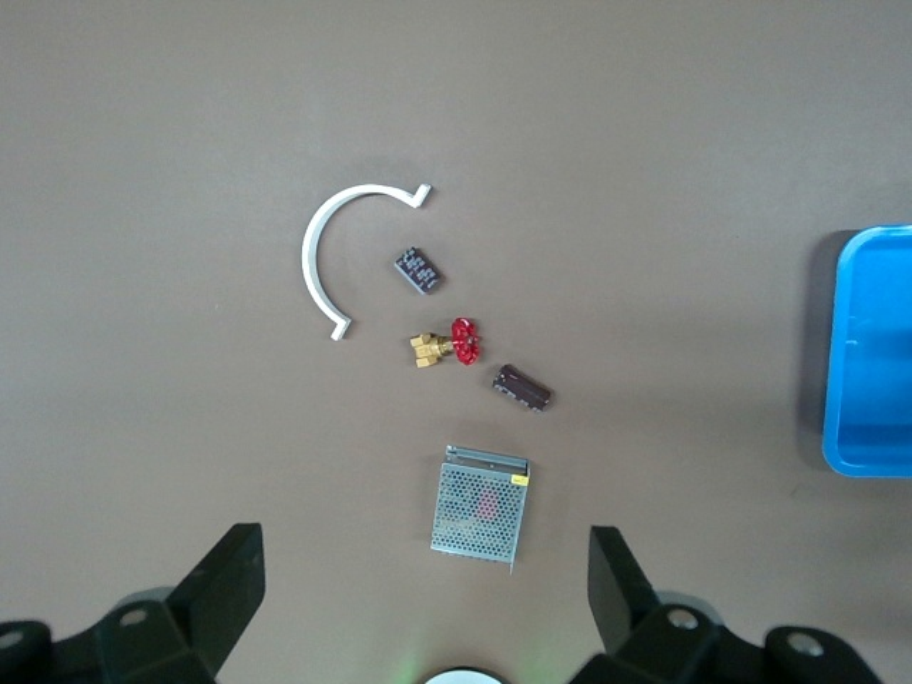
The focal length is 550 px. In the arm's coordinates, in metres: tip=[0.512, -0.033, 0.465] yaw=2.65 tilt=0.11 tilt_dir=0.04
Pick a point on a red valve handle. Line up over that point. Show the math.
Red valve handle: pixel (466, 348)
Spot straight below the gripper: (491, 342)
Offset right in the image ≈ -0.024 m
Offset up in the image ≈ 0.001 m
Image right, in the arm's axes = (cos(yaw), sin(yaw)) = (cos(2.65), sin(2.65)) = (-0.882, 0.472)
Image up, in the arm's axes = (-sin(yaw), cos(yaw)) = (-0.472, -0.882)
Move = offset right · image right + offset up · image up = -0.024 · (-0.882, 0.472) + 0.001 · (-0.472, -0.882) = (0.021, -0.012) m
Target = tip + move = (0.512, -0.033) + (0.021, -0.012) = (0.533, -0.045) m
Length of the move = √(0.021² + (-0.012)²) = 0.024 m
Already lined up (within 0.02 m)? 0.024 ≥ 0.02, so no
